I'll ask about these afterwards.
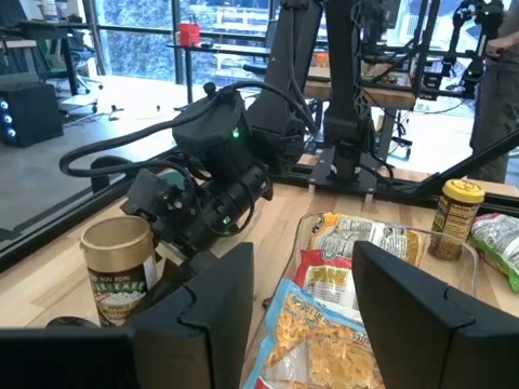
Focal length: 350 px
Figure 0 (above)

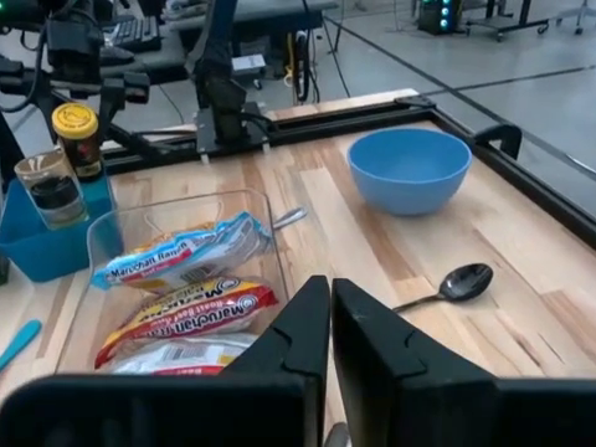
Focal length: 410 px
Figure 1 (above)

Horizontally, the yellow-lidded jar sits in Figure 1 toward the left.
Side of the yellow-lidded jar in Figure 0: right.
